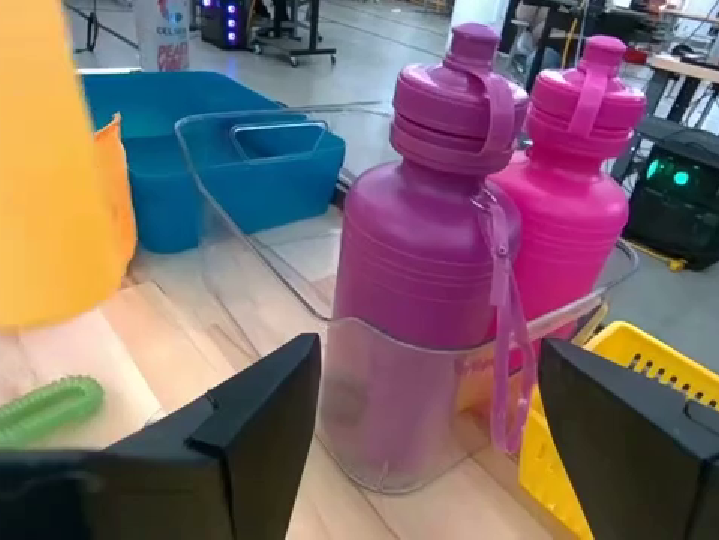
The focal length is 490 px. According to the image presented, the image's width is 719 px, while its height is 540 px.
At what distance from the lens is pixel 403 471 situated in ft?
0.772

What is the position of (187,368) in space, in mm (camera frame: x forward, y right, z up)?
(288, -99, -57)

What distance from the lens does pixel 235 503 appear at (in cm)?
6.5

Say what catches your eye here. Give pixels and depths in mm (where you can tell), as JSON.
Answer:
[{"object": "magenta bottle", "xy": [581, 179], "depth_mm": 214}, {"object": "clear container", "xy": [259, 239]}, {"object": "purple bottle", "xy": [421, 285], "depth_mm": 178}]

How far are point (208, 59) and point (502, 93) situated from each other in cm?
454.8

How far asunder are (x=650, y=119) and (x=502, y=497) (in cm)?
289.2

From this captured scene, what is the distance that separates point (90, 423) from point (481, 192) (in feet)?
0.720

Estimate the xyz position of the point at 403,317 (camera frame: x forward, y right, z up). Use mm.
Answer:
(187, 17, -18)

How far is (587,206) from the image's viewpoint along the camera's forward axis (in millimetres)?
211

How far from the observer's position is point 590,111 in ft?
0.614

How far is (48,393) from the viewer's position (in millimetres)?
255

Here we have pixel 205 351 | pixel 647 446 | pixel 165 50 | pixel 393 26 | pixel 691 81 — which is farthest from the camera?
pixel 393 26

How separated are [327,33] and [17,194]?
5.966 m

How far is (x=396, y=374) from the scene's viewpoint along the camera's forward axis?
0.665 feet

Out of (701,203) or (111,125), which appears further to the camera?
(701,203)

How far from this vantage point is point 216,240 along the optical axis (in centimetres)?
35.7

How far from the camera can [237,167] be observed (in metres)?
0.368

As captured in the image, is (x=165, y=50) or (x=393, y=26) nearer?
(x=165, y=50)
